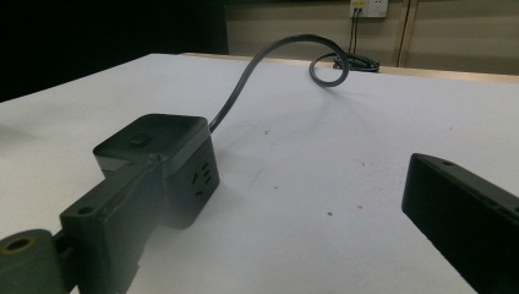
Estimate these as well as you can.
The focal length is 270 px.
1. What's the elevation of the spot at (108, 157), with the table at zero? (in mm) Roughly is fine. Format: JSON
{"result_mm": 55}
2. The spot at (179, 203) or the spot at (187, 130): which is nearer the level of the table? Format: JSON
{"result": "spot at (179, 203)"}
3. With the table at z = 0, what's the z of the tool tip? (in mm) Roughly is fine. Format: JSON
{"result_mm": 73}
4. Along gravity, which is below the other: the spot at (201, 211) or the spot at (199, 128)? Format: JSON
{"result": "spot at (201, 211)"}
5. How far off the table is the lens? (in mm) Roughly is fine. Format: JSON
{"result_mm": 140}
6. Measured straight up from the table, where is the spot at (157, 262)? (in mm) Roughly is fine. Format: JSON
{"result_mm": 0}
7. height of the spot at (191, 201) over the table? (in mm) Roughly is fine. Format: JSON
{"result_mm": 17}
